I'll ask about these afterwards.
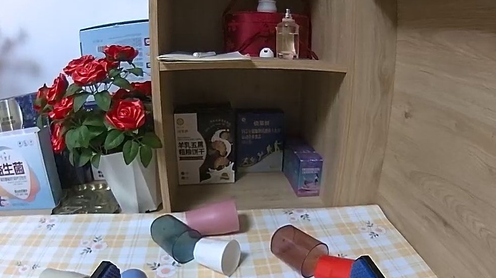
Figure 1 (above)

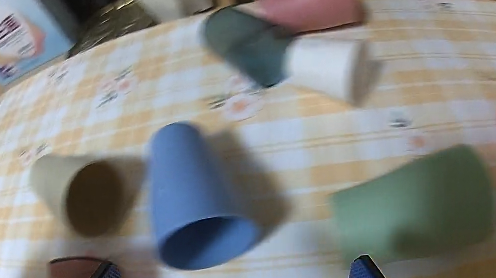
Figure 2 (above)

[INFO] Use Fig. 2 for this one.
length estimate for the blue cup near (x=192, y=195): 11.8 centimeters
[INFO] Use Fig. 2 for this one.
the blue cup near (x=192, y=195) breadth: 6.1 centimeters
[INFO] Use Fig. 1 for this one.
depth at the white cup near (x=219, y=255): 51.4 centimeters
